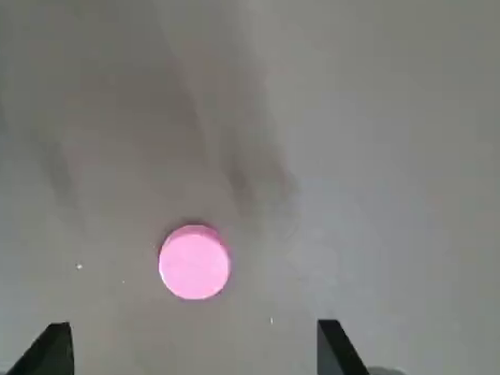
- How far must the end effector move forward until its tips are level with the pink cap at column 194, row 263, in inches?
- About 2.7 in.
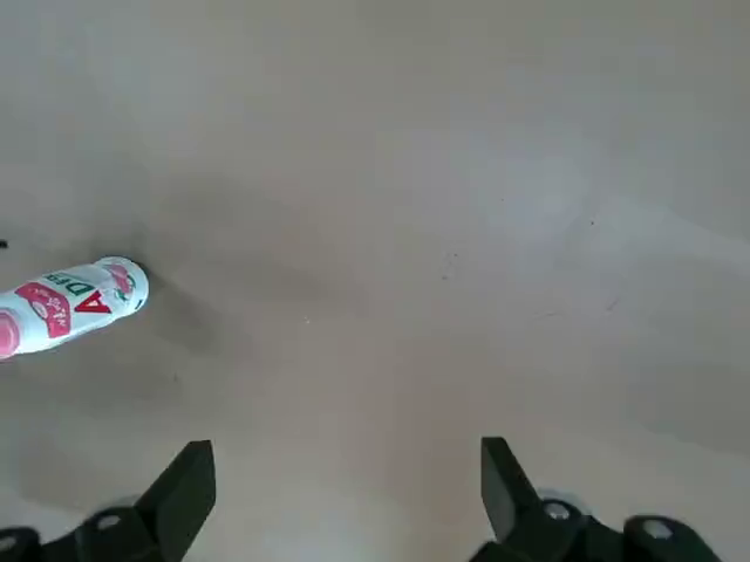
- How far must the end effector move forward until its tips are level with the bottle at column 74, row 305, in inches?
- About 9.1 in.
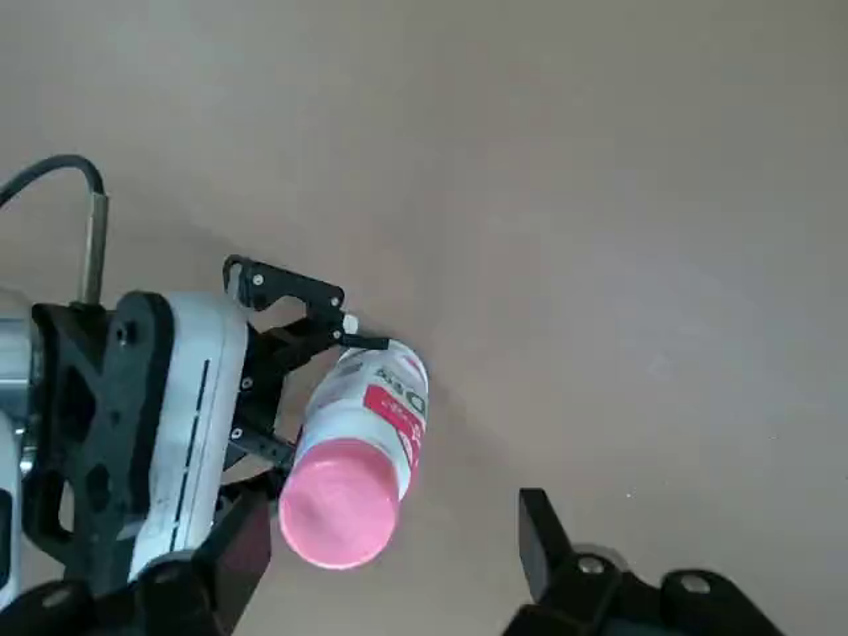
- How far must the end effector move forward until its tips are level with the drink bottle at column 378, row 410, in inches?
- About 2.0 in.
